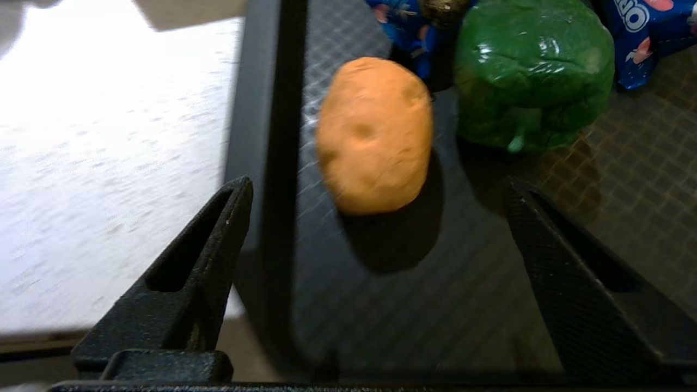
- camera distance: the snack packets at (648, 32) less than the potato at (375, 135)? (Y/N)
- N
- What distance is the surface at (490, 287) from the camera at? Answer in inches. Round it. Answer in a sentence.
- From where the picture was taken, the surface at (490, 287) is about 7 inches away.
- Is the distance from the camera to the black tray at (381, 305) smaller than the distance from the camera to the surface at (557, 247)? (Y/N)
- N
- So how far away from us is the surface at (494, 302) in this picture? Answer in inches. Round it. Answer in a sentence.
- The surface at (494, 302) is at a depth of 7 inches.
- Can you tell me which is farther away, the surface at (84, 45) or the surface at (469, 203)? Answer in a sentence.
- Depth comparison of the surface at (84, 45) and the surface at (469, 203): the farther is the surface at (84, 45).
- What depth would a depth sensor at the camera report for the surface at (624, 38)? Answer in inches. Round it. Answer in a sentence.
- Relative to the camera, the surface at (624, 38) sits at a depth of 8 inches.
